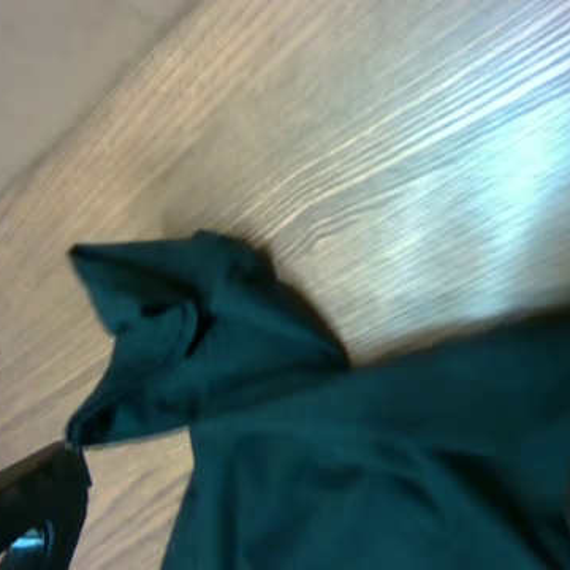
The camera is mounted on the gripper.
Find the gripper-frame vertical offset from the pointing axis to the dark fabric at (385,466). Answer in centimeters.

13.8 cm down

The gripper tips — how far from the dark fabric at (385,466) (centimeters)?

20.2 cm

